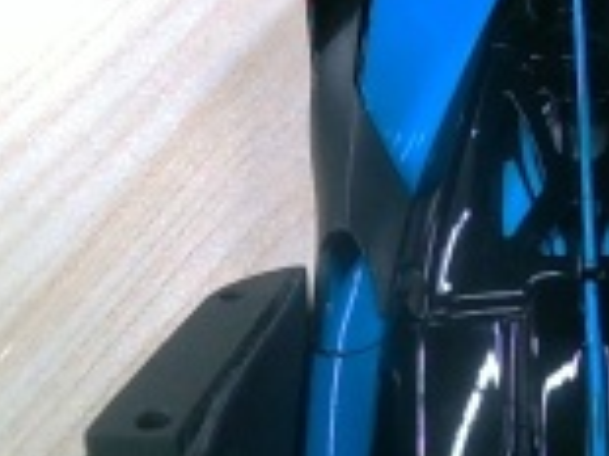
Looking at this photo, is point <280, 257> or point <363, 399> farther from where the picture was taken? -> point <280, 257>
I want to know how far point <563, 395> is from the camera. (Unit: centimeters) -> 7.8
How much depth separates point <347, 41> from point <25, 288>? (Unit: centimeters) -> 4.1
How far does the camera sit from point <363, 233>? (Unit: centimeters) -> 9.1
